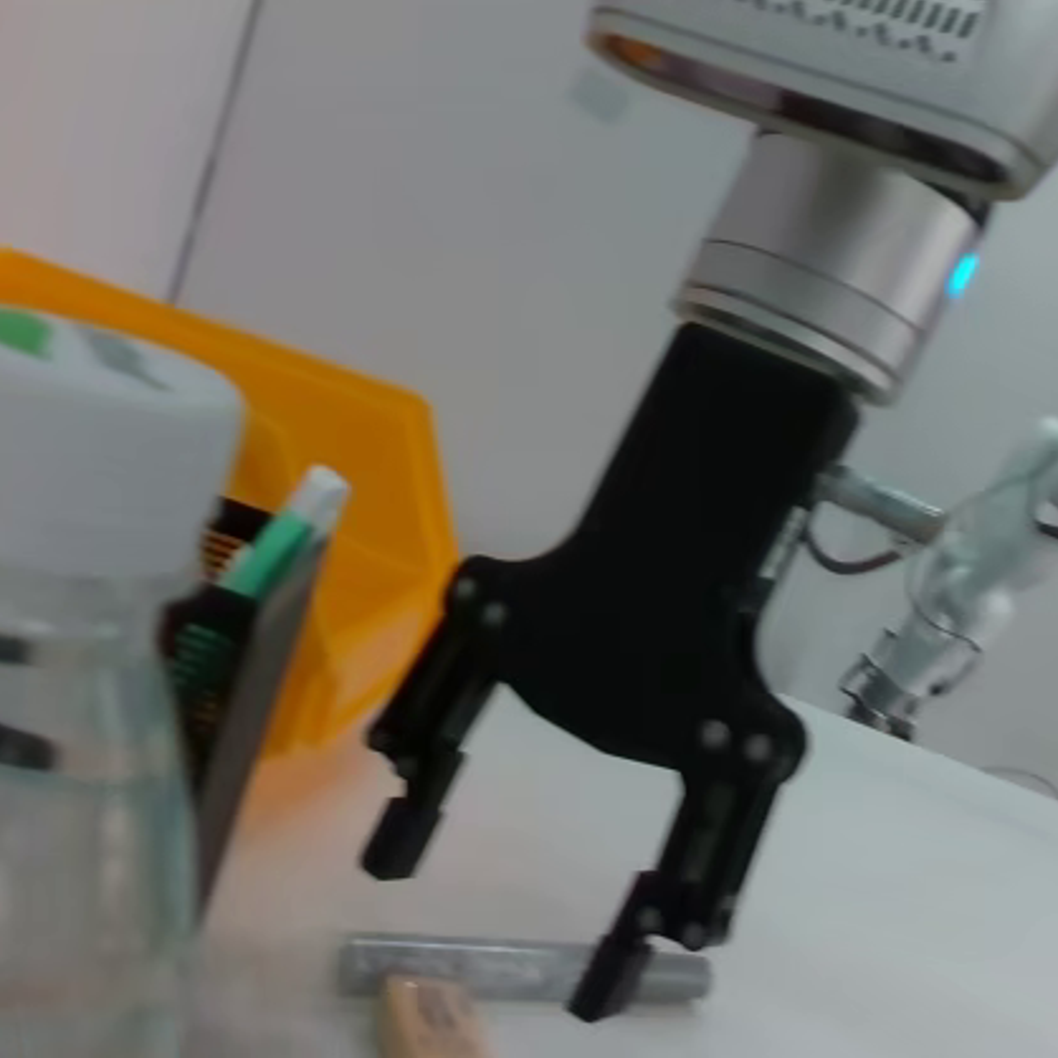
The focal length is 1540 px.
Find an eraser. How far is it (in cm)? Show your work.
Position in the image: (421, 1013)
Edges: (378, 1017), (477, 1017)
Apparent size = 477 - 378 = 99 px
True size ≈ 2.4 cm
Depth = focal length × true size / apparent size = 1540 × 2.4 / 99 = 37.3 cm
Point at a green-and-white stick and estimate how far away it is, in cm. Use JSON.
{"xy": [284, 540], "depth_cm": 34.7}
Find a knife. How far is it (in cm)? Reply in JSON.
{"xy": [502, 965], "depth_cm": 40.5}
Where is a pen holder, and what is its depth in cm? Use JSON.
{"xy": [251, 694], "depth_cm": 34.4}
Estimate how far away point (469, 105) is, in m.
0.82
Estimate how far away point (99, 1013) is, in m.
0.14
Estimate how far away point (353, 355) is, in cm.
85.5
